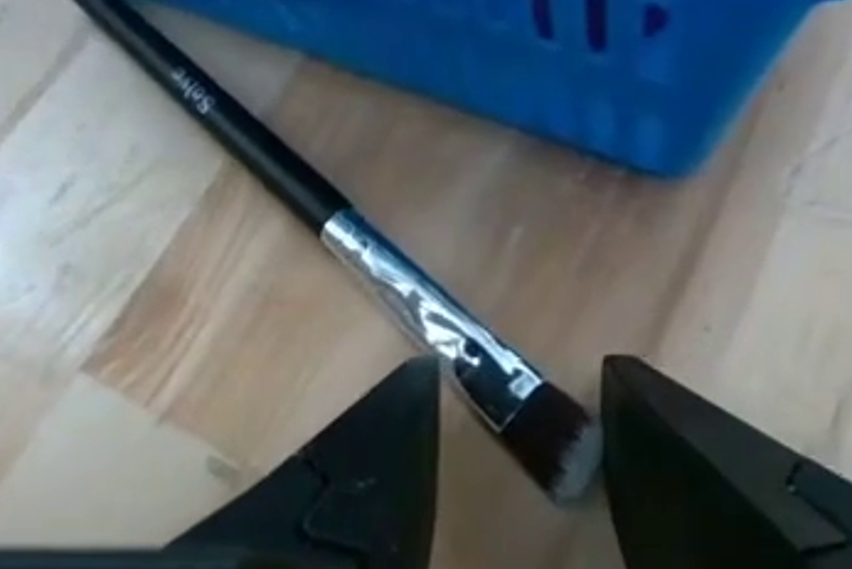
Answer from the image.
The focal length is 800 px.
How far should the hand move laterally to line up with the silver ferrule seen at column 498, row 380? 0.4 cm to the left.
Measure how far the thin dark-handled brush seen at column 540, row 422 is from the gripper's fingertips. 1.4 cm.
